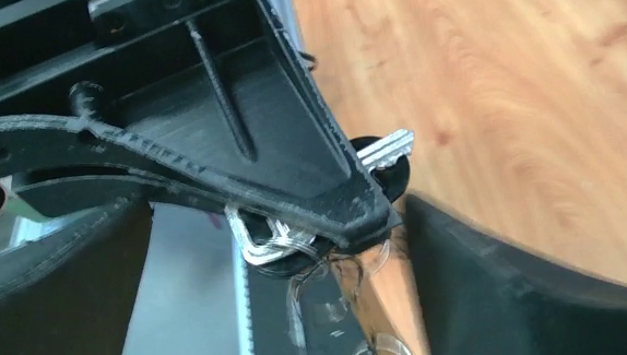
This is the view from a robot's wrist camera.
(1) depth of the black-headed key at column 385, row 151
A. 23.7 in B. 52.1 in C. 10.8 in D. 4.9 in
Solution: D
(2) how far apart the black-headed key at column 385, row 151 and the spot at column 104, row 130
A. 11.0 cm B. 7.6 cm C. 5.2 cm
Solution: B
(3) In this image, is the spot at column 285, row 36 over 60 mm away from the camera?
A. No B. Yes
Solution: B
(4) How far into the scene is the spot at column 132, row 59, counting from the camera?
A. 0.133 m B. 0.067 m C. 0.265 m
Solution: A
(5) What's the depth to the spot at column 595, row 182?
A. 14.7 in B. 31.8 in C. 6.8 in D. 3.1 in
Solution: A
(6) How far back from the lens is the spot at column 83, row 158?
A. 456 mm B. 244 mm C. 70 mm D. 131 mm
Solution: D
